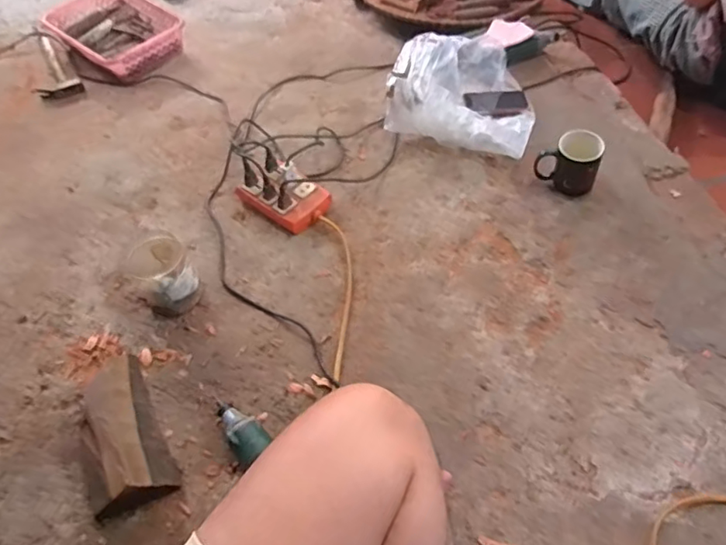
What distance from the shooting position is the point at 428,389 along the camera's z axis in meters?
0.85

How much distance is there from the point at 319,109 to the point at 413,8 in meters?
0.36

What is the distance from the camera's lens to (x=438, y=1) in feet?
4.44

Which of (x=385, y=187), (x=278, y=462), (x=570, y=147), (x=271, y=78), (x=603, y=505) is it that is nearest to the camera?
(x=278, y=462)

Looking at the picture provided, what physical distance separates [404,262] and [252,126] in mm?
456

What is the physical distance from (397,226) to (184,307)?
39.9 centimetres

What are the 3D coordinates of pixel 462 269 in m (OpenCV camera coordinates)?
(0.179, -0.006, 0.976)

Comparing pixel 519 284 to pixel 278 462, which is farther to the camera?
pixel 519 284

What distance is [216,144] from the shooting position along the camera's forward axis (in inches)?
48.17

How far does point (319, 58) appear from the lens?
1398 millimetres

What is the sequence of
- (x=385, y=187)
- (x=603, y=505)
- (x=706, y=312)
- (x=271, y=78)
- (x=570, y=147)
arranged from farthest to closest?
1. (x=271, y=78)
2. (x=385, y=187)
3. (x=570, y=147)
4. (x=706, y=312)
5. (x=603, y=505)

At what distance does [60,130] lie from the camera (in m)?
1.26

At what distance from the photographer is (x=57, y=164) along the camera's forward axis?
1188 mm

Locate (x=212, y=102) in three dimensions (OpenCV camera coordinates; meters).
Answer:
(-0.339, -0.391, 1.313)

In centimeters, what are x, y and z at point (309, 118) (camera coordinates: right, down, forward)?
(-11.4, -34.4, 126.2)

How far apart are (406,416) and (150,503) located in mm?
406

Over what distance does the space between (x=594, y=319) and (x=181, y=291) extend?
66.9cm

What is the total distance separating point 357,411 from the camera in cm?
58.1

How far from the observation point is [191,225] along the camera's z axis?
1.08m

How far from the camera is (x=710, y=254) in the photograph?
908 mm

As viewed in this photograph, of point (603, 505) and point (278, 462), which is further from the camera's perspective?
point (603, 505)

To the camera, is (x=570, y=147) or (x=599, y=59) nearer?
(x=570, y=147)

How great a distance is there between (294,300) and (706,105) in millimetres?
1042
